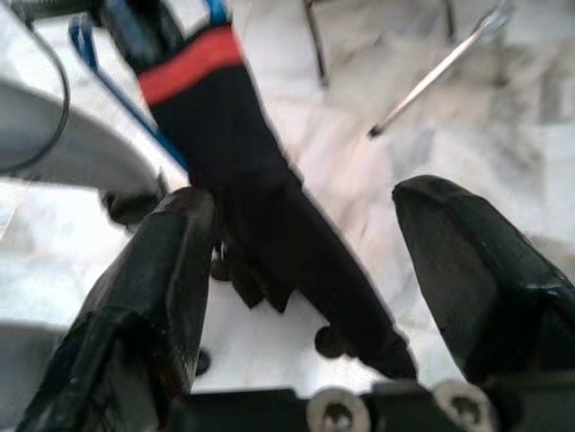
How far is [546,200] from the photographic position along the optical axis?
0.928 meters

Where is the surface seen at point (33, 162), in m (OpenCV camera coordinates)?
(-0.252, -0.049, 0.357)

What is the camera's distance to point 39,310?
879 mm

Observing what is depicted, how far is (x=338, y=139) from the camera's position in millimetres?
999

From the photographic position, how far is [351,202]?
0.938m

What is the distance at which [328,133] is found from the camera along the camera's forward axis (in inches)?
39.59

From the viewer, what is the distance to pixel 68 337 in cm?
6.2

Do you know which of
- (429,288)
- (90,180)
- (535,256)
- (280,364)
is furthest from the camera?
(280,364)

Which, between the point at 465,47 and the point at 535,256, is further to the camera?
the point at 465,47

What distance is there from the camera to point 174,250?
0.213ft

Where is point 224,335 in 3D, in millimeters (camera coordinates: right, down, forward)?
(-148, 288, 843)

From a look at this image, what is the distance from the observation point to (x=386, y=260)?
0.886 m

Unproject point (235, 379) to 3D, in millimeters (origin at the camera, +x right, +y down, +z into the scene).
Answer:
(-116, 376, 810)

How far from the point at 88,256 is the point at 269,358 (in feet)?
1.725

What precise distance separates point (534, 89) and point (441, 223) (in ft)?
4.065

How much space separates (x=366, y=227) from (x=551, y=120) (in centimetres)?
62.2

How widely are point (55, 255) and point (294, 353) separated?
2.147ft

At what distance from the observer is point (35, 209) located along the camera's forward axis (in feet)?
3.160

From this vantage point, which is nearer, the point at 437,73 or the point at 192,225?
the point at 192,225

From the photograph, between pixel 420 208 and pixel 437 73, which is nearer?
pixel 420 208

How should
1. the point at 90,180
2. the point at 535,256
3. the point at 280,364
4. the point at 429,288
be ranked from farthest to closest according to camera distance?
1. the point at 280,364
2. the point at 90,180
3. the point at 429,288
4. the point at 535,256

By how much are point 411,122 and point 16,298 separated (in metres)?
1.125

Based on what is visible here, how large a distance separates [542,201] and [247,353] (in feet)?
2.732
